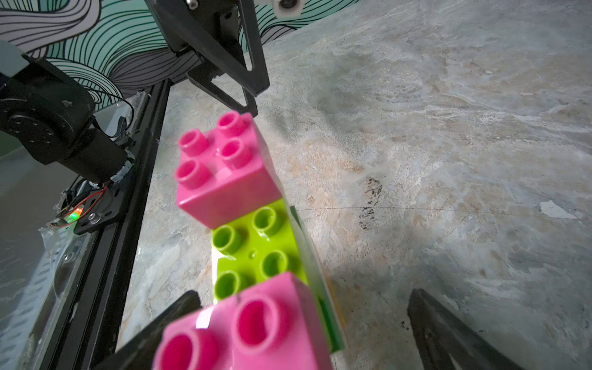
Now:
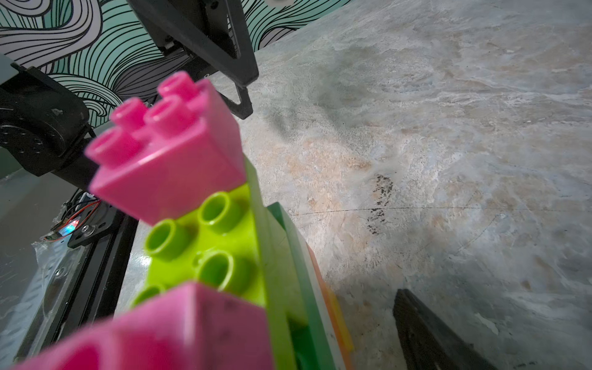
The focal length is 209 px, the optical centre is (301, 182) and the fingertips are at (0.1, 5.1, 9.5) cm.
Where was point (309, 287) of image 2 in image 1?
[319, 274]
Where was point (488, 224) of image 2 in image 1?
[458, 224]
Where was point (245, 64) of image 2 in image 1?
[257, 75]
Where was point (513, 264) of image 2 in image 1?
[474, 256]
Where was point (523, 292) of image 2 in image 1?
[480, 278]
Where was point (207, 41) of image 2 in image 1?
[223, 51]
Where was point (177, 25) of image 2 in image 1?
[200, 39]
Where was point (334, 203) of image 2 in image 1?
[330, 201]
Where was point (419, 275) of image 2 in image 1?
[400, 264]
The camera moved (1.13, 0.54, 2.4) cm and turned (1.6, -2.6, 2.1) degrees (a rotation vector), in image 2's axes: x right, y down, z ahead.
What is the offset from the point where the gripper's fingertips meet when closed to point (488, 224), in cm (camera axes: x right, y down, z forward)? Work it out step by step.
Match in image 1: (458, 224)
Lens distortion: small
Without the rotation = (458, 224) rotated by (-1.6, 2.6, -2.1) degrees = (476, 226)
Parallax in x = 476 - 488 = -12 px
Pixels from centre = 476 - 301 = 175 px
Depth = (focal length * move right - pixels from centre * move ahead) / parallax = (209 * 1.13 - 175 * 2.4) / (-12) = (236.17 - 420) / (-12) = -183.83 / (-12) = 15.3 cm
Right of the camera ≈ 13.8 cm
Down from the camera ≈ 2.9 cm
Offset = (right, down, depth) - fingertips = (13.8, 2.9, 15.3) - (0.1, 5.1, 9.5) = (13.7, -2.2, 5.8) cm
Would closing now pinch that exact spot? no
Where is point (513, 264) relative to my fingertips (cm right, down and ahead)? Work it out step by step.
Match in image 1: (474, 256)
Lens distortion: small
Without the rotation = (474, 256) rotated by (-1.6, 2.6, -2.1) degrees = (495, 259)
Parallax in x = 495 - 513 = -18 px
Pixels from centre = 495 - 301 = 194 px
Depth = (focal length * move right - pixels from centre * move ahead) / parallax = (209 * 1.13 - 194 * 2.4) / (-18) = (236.17 - 465.6) / (-18) = -229.43 / (-18) = 12.7 cm
Right of the camera ≈ 12.9 cm
Down from the camera ≈ 4.7 cm
Offset = (right, down, depth) - fingertips = (12.9, 4.7, 12.7) - (0.1, 5.1, 9.5) = (12.8, -0.4, 3.2) cm
Would closing now pinch that exact spot? no
